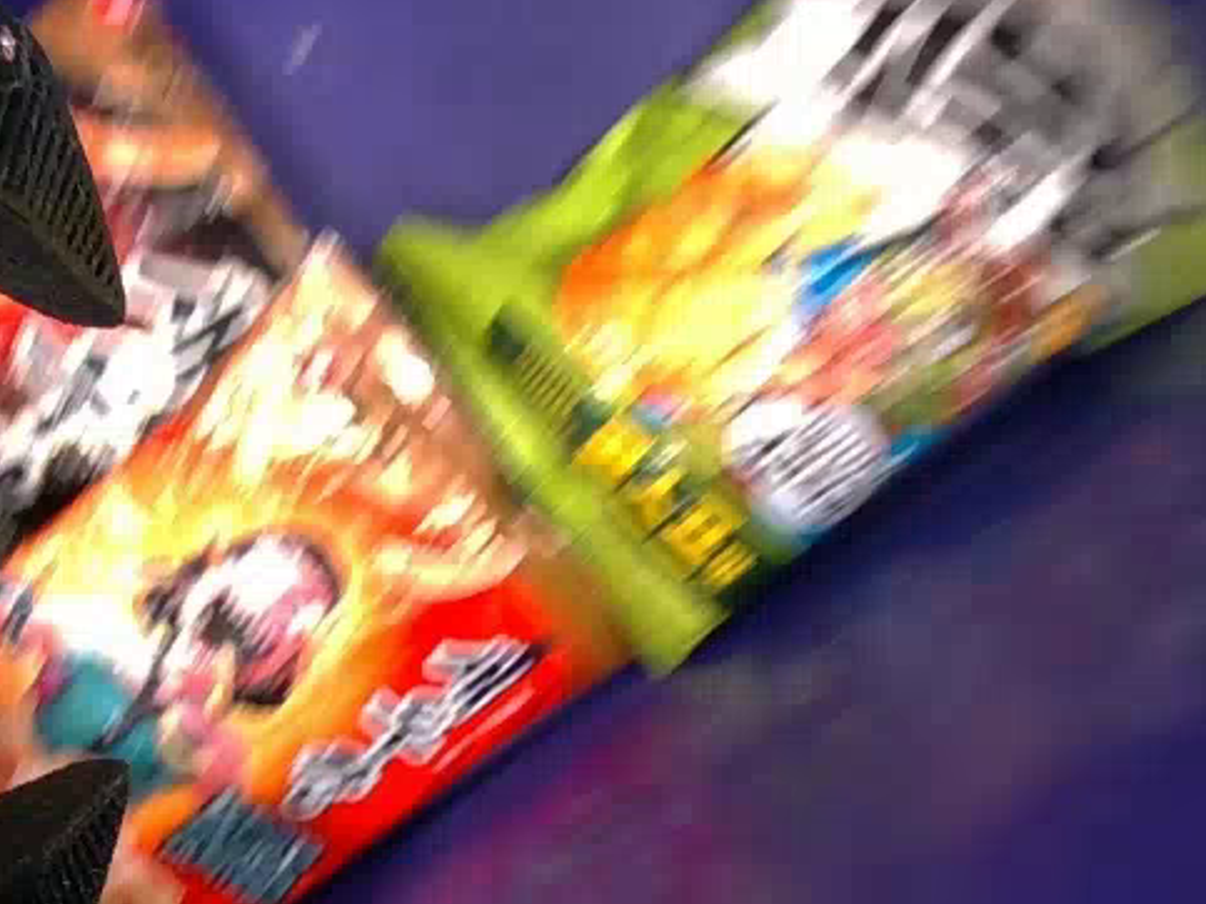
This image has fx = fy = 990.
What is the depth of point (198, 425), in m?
0.28
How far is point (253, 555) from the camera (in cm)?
29.3
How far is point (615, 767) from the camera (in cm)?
29.4
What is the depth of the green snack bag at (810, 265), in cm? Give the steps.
True size: about 25.2 cm
Opposite edges: (506, 464), (1169, 32)
Apparent size = sqrt((1169 - 506)^2 + (464 - 32)^2) = 791 px
Depth = focal length * true size / apparent size = 990 * 25.2 / 791 = 31.5 cm
